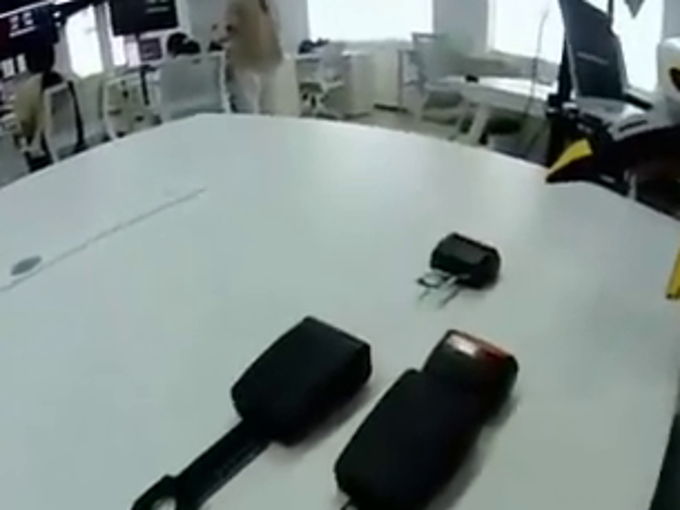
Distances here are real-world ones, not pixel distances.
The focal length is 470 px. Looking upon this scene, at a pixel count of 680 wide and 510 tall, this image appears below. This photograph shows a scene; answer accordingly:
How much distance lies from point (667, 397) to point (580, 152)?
0.609 feet

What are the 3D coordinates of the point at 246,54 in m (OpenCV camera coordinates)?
(-0.584, -1.428, 3.035)

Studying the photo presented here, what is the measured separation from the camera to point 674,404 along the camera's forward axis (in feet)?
0.852

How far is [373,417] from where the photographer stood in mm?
217

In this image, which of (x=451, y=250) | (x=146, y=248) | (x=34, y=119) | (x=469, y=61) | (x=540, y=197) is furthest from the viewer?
(x=469, y=61)

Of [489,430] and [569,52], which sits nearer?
[489,430]

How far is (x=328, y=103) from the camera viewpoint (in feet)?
13.598

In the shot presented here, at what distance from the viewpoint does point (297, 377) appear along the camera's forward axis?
9.49 inches

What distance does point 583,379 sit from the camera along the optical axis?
0.278 metres

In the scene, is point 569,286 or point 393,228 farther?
point 393,228

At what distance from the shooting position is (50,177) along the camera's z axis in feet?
2.333

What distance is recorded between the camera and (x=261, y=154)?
27.02 inches

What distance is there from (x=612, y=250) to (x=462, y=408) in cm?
34.0

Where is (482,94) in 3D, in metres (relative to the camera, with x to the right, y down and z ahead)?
(0.653, -0.772, 2.039)

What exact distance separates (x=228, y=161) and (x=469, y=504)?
57.4 cm

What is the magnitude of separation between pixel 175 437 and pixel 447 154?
59.7 centimetres

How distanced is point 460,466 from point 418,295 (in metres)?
0.156

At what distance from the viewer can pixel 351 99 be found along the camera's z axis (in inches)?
164.80

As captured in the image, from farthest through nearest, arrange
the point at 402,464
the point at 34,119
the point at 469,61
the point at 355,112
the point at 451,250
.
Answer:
the point at 355,112, the point at 469,61, the point at 34,119, the point at 451,250, the point at 402,464

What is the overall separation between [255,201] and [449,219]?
0.679ft

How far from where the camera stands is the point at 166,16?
321.9 cm

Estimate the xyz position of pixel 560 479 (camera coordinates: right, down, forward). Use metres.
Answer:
(0.121, 0.109, 0.210)

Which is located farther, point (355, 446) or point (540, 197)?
point (540, 197)
